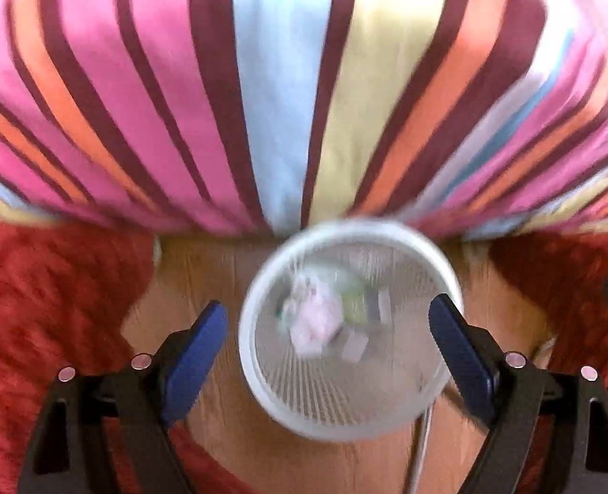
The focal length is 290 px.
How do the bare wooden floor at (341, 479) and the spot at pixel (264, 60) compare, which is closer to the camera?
spot at pixel (264, 60)

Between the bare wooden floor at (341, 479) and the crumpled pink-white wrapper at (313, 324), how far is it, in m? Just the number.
0.381

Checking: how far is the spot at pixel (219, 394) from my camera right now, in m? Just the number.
0.466

